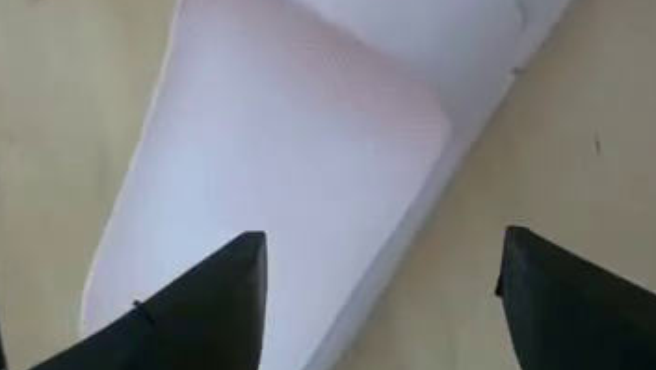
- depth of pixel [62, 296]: 0.25 m
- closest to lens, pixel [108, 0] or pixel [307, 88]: pixel [307, 88]
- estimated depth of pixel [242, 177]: 0.19 m
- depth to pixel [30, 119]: 0.25 m
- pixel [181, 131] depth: 0.20 m
